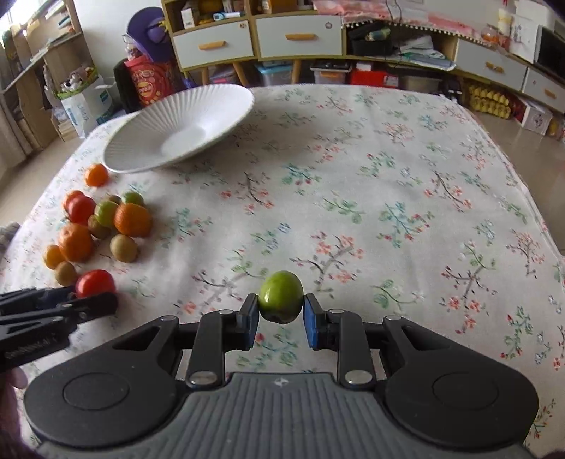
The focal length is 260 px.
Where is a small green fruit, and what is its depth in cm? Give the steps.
Position in the image: (280, 296)
Endpoints: (273, 321), (289, 271)
Size in pixels = √((289 − 273)² + (321 − 271)²) = 52 px
Real size ≈ 2.8 cm
Distance = focal length × real size / size in pixels = 260 × 2.8 / 52 = 14.0 cm
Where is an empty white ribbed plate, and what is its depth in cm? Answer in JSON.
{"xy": [148, 116], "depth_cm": 33.8}
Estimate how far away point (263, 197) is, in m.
0.25
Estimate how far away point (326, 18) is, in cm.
78.6
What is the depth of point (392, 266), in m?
0.19
